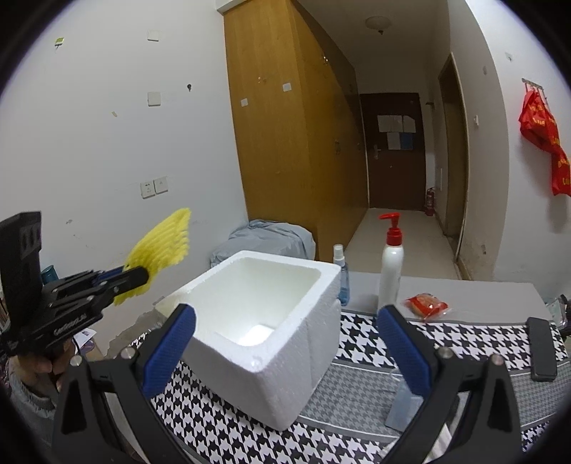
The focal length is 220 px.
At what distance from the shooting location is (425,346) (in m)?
0.07

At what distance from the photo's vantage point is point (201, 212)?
4.431ft

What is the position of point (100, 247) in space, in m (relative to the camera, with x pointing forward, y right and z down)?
(0.779, -0.901, 0.024)

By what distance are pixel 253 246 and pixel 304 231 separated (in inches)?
14.43

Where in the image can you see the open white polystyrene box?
[264, 311]

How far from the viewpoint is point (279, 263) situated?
1.011 ft

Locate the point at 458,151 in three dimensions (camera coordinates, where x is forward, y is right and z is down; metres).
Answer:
(1.779, 2.007, -1.062)

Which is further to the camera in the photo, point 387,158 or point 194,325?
point 387,158

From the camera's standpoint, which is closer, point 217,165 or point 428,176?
point 217,165

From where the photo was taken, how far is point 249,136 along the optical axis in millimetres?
1478

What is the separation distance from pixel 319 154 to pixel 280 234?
2.159 ft

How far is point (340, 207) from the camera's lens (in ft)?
6.83

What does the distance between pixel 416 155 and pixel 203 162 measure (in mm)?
3310

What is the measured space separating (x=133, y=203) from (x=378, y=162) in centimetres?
359.3

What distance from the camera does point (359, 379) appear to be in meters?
0.27

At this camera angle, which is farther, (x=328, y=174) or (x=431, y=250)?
(x=431, y=250)

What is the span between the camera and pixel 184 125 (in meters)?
1.12

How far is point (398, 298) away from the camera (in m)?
0.41
